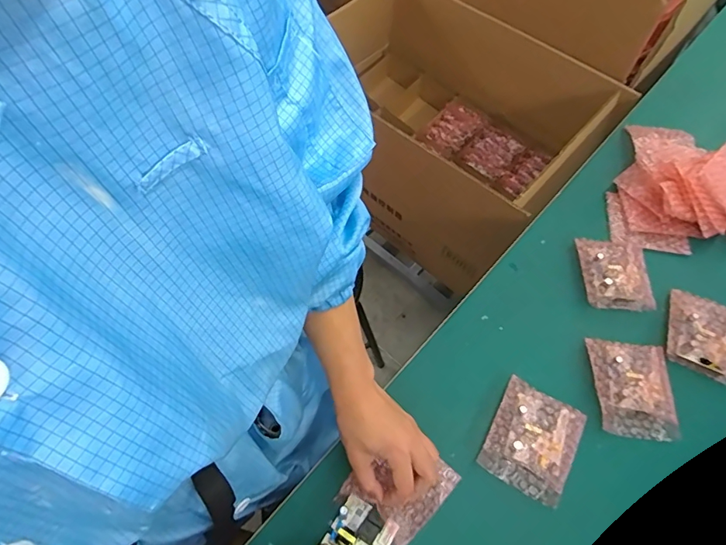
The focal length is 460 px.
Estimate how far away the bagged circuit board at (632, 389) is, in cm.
57.3
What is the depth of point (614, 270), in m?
0.646
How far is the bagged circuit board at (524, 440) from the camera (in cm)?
54.4
